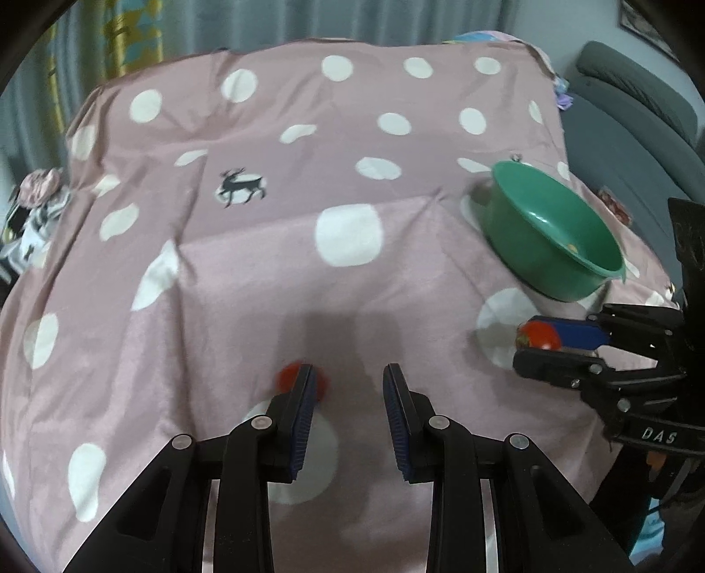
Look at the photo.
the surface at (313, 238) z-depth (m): 0.24
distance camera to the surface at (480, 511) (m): 0.04
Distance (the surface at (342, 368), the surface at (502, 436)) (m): 0.13
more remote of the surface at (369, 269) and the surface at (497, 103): surface at (497, 103)
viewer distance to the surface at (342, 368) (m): 0.19
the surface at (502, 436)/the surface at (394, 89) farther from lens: surface at (394, 89)
